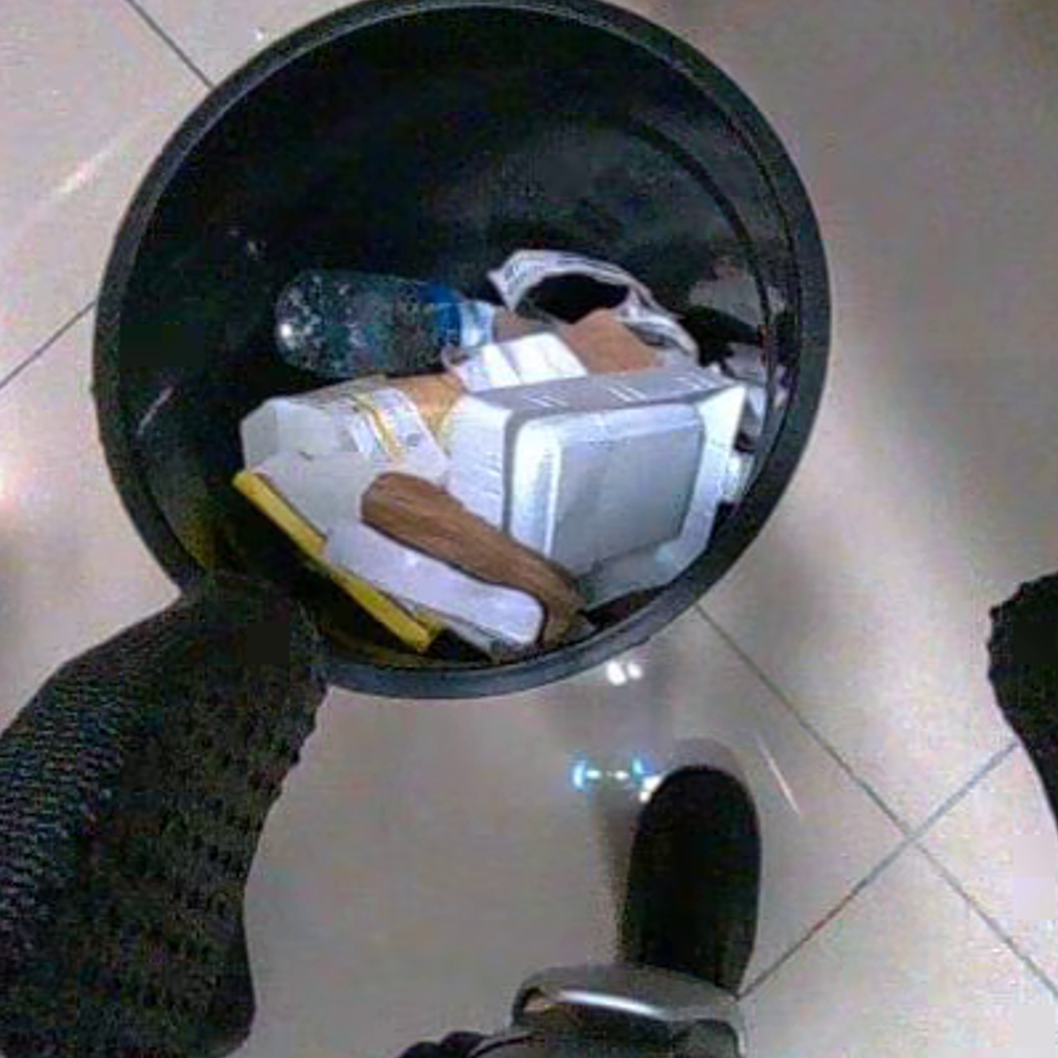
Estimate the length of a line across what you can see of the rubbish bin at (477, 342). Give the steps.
Real size ≈ 27.0 cm
Edge pixels: (168, 146), (763, 523)
Size in pixels = √((763 − 168)² + (523 − 146)²) = 704 px
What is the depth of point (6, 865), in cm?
6.2
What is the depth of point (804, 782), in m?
0.59
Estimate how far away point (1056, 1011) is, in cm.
55.1
